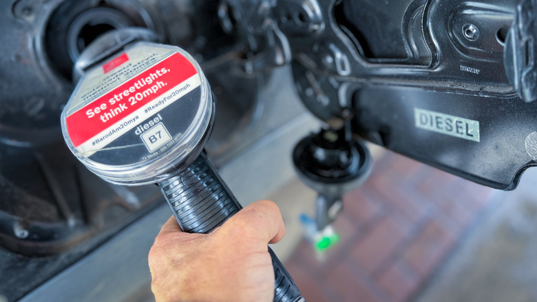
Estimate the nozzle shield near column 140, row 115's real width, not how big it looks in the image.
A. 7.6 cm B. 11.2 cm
B.
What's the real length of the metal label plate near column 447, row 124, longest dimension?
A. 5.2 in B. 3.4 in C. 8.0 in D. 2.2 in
D.
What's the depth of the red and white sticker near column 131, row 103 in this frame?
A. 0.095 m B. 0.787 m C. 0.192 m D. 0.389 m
D.
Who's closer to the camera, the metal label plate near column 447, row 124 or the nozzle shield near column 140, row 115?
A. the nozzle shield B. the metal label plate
A.
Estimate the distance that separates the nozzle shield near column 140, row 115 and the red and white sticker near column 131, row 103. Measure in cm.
1.2 cm
